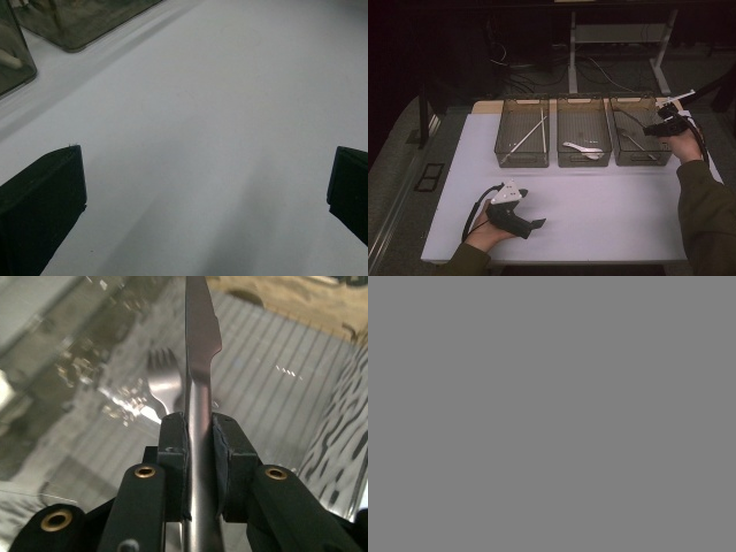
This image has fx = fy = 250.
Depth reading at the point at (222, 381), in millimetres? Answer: roughly 206 mm
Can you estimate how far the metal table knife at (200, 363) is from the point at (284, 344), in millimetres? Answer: roughly 120 mm
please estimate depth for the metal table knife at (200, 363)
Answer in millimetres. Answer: roughly 135 mm
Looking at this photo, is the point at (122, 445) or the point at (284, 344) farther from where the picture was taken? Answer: the point at (284, 344)
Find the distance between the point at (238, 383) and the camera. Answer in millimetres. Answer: roughly 206 mm
